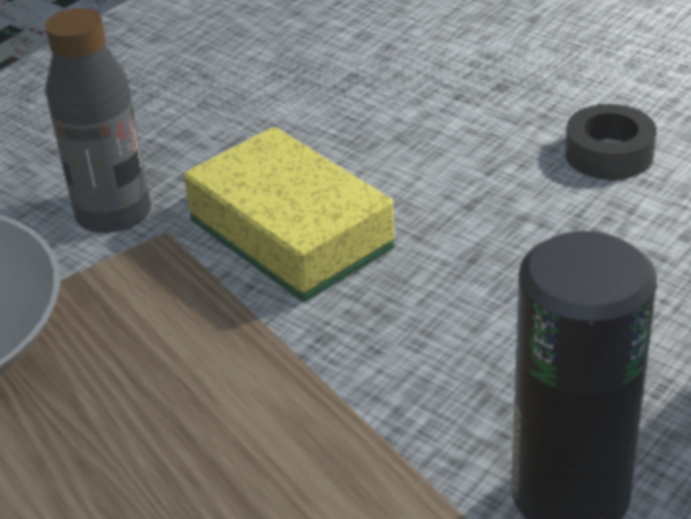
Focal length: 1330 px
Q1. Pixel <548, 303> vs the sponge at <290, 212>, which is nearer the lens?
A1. Pixel <548, 303>

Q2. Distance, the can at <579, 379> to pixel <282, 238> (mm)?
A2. 229 mm

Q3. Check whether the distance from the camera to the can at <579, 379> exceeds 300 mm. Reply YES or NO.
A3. YES

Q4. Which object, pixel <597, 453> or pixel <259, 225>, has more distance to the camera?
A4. Pixel <259, 225>

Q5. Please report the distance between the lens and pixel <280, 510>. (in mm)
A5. 599 mm

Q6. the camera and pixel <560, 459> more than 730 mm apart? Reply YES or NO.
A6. NO

